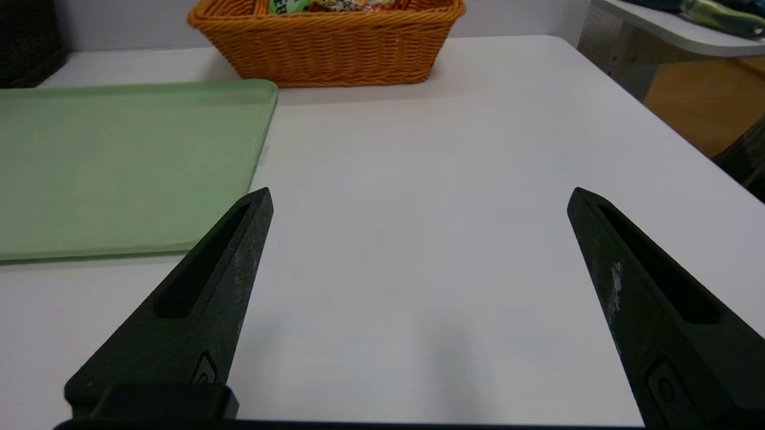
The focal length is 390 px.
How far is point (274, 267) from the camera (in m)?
0.253
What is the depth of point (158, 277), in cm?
24.8
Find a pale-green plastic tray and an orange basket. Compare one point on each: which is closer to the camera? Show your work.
Pale-green plastic tray: pixel (128, 159), depth ≈ 34.6 cm
Orange basket: pixel (325, 48), depth ≈ 41.0 cm
Comparison: 34.6 < 41.0
Closer to the camera: pale-green plastic tray
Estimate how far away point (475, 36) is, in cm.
58.2
